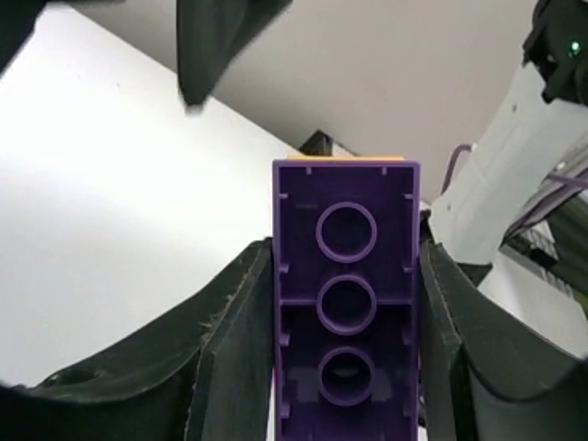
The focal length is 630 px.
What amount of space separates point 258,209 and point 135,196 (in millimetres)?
151

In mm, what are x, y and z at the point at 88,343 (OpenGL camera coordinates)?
(-147, -89, -485)

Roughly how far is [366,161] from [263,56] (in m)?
0.699

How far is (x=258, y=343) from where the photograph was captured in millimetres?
119

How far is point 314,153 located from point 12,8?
639 millimetres

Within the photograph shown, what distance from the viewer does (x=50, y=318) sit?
478mm

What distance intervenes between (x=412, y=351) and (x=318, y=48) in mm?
703

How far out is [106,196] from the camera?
1.904 feet

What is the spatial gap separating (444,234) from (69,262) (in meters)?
0.315

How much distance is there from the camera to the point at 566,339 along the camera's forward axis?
1.010m

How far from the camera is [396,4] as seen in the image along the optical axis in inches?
29.54

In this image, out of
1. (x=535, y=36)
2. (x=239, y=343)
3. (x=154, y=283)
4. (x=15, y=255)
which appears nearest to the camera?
(x=239, y=343)

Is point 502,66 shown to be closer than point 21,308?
No

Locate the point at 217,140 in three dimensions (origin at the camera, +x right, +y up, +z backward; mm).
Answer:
(-86, 93, -735)

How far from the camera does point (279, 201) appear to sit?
0.451ft

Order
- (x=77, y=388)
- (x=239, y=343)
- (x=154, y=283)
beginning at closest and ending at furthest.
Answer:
(x=77, y=388) < (x=239, y=343) < (x=154, y=283)

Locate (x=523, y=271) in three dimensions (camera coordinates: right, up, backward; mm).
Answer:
(402, -90, -1068)

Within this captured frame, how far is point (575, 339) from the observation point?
1.034 meters

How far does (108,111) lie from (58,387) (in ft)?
2.012

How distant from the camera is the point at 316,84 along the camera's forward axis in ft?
2.722

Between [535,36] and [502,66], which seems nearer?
[535,36]

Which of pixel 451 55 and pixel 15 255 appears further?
pixel 451 55

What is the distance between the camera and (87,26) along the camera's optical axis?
0.709 metres
